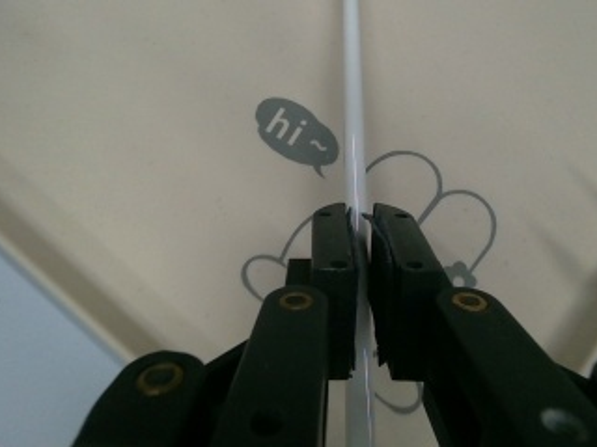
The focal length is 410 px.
- Camera-to-point [370, 67] range? Roughly is fine. Don't use digits.
- fourteen centimetres
- Please verify whether the lens is less than 10 centimetres from the chopstick seen at [353, 110]. Reply YES or NO.
- NO
- depth from camera for point [508, 97]
Roughly is fine. Don't use digits.
- fourteen centimetres
- Depth estimate for point [584, 110], please. Roughly is fine. Don't use digits.
- fourteen centimetres
- Compute the depth of point [125, 356] in camera coordinates. Roughly is fine. Don't use digits.
- twelve centimetres
